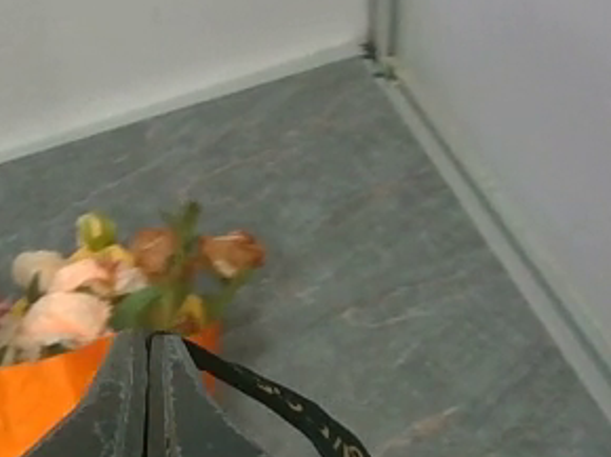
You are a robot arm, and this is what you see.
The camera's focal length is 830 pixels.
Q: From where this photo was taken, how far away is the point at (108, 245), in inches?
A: About 23.9 inches.
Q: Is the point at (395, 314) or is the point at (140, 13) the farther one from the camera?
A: The point at (140, 13).
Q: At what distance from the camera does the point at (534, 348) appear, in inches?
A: About 23.8 inches.
